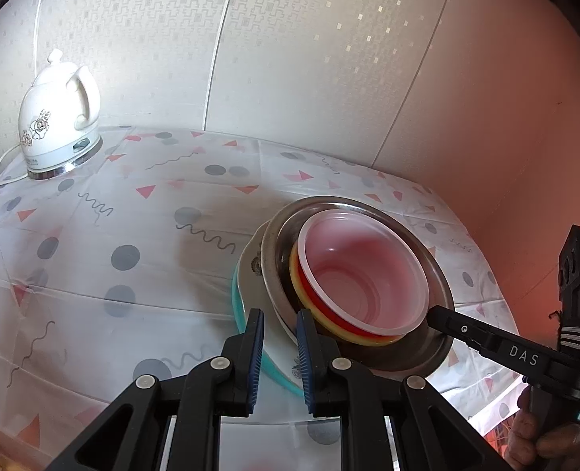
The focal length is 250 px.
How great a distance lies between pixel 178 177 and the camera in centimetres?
29.6

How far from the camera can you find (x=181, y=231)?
23.4 cm

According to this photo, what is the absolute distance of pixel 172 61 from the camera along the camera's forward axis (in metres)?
0.30

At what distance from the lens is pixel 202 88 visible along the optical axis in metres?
0.36

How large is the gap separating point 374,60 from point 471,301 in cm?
46.5

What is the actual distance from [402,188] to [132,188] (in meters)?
0.50

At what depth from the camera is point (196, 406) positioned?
5.2 centimetres

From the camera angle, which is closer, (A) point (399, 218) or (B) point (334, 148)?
(A) point (399, 218)

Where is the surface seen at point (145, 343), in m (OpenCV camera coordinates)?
(-0.109, 0.081, 0.149)

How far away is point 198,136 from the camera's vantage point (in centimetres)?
39.2

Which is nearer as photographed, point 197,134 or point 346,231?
point 346,231

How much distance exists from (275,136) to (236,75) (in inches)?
5.95

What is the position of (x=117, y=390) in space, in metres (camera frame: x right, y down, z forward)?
(-0.122, 0.109, 0.114)

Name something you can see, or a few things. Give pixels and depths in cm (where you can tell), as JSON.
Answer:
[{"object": "white kettle", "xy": [60, 113]}, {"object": "patterned tablecloth", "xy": [121, 213], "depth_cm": 22.6}]

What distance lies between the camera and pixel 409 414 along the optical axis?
52 mm

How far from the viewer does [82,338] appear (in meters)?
0.13

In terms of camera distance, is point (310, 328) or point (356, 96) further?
point (356, 96)

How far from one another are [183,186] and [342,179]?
26.7cm
